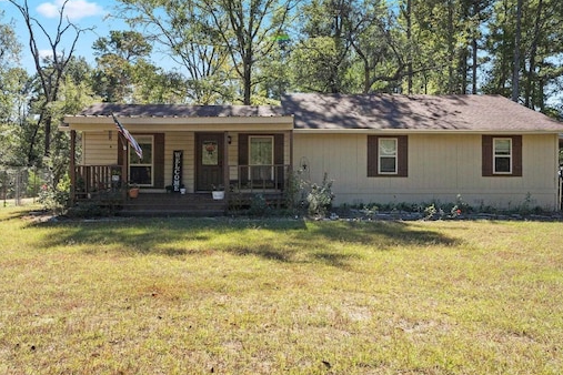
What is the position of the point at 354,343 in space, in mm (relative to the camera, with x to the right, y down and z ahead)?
(595, 1262, 3415)

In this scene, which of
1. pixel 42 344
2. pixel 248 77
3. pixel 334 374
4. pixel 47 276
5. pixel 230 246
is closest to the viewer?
pixel 334 374

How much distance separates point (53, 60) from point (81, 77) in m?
10.4

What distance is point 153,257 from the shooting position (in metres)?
6.49

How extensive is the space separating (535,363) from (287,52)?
70.5 feet

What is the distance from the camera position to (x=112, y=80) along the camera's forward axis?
120 ft

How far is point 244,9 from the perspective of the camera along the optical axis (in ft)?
70.6

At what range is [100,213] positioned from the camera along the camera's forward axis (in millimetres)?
11527

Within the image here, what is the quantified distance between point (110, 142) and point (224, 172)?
181 inches

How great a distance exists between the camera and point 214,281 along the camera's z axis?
17.0 feet

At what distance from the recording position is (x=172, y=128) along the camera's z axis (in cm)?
1198

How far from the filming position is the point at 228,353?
10.7 feet

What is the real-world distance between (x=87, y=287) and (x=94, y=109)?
10.2 m

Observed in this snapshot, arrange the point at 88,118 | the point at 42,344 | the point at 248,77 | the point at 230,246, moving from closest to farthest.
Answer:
the point at 42,344, the point at 230,246, the point at 88,118, the point at 248,77

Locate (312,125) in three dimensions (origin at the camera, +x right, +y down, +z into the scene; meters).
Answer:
(0.97, -1.92, 13.04)

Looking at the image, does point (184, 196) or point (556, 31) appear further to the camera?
point (556, 31)

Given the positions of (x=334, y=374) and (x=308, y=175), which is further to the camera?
(x=308, y=175)

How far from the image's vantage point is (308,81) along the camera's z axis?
23473 mm

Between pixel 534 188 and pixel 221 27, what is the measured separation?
55.0 ft

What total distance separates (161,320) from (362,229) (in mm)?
6254

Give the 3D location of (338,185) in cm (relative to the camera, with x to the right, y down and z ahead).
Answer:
(180, -6, 1329)

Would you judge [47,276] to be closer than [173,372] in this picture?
No

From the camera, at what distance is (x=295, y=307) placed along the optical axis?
13.9 ft
